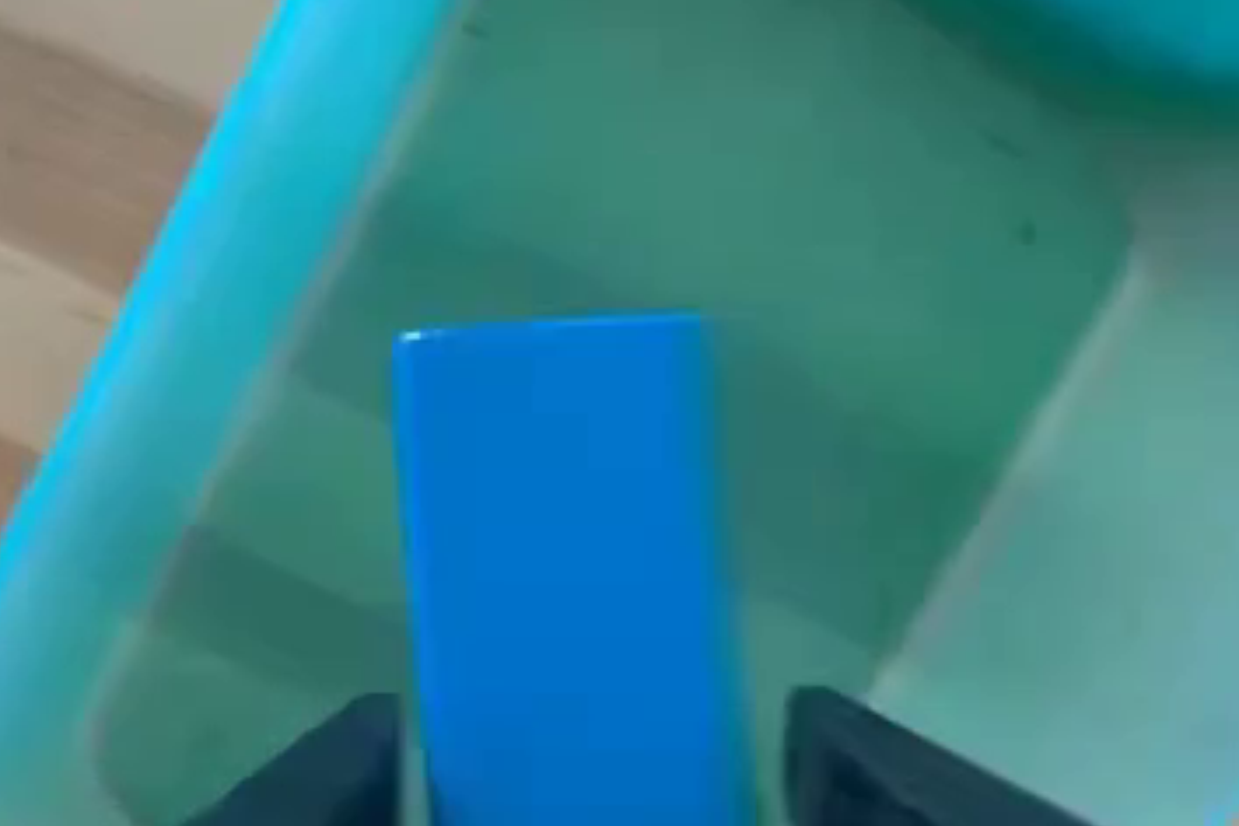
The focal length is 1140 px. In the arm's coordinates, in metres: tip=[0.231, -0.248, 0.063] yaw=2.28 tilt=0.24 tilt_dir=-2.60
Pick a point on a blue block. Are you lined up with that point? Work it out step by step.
Blue block: pixel (561, 575)
Spot straight below the gripper: (603, 736)
Offset right in the picture ≈ -0.006 m
Offset up in the picture ≈ 0.017 m
Picture right, in the arm's axes = (cos(yaw), sin(yaw)) = (cos(2.28), sin(2.28)) = (-0.651, 0.759)
Picture up, in the arm's axes = (-sin(yaw), cos(yaw)) = (-0.759, -0.651)
Move = offset right * picture right + offset up * picture up = -0.006 * (-0.651, 0.759) + 0.017 * (-0.759, -0.651) = (-0.009, -0.016) m
Target = tip + move = (0.231, -0.248) + (-0.009, -0.016) = (0.222, -0.264) m
Distance to move = sqrt((-0.009)^2 + (-0.016)^2) = 0.018 m
Lined up (within 0.02 m)? 0.018 < 0.02, so yes
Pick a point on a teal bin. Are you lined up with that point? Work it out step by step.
Teal bin: pixel (232, 365)
Spot straight below the gripper: (603, 736)
Offset right in the picture ≈ -0.047 m
Offset up in the picture ≈ 0.037 m
Picture right, in the arm's axes = (cos(yaw), sin(yaw)) = (cos(2.28), sin(2.28)) = (-0.651, 0.759)
Picture up, in the arm's axes = (-sin(yaw), cos(yaw)) = (-0.759, -0.651)
Move = offset right * picture right + offset up * picture up = -0.047 * (-0.651, 0.759) + 0.037 * (-0.759, -0.651) = (0.003, -0.060) m
Target = tip + move = (0.231, -0.248) + (0.003, -0.060) = (0.234, -0.308) m
Distance to move = sqrt(0.003^2 + (-0.060)^2) = 0.060 m
Lined up (within 0.02 m)? 0.060 >= 0.02, so no
